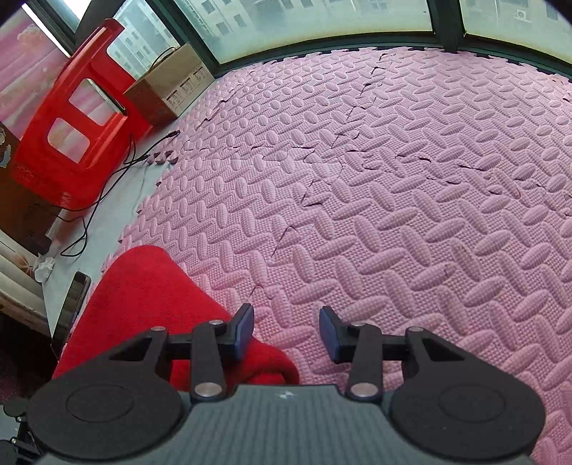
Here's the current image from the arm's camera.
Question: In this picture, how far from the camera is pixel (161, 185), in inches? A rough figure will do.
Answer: 15 inches.

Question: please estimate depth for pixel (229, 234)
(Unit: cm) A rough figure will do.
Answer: 25 centimeters.

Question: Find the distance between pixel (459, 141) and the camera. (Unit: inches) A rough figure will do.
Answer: 8 inches.

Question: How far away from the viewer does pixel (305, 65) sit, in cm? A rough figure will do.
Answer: 39 centimeters.

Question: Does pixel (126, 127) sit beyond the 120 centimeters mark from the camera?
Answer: No.

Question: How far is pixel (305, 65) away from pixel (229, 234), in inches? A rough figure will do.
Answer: 14 inches.

